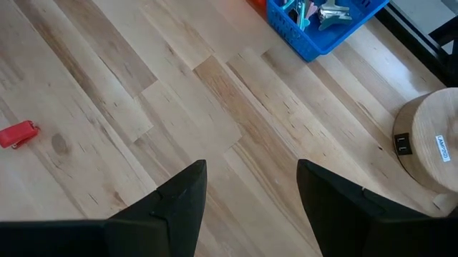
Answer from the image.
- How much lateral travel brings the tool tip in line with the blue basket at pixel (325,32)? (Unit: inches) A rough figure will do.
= 5 right
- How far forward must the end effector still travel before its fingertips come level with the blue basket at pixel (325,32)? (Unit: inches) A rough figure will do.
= 11
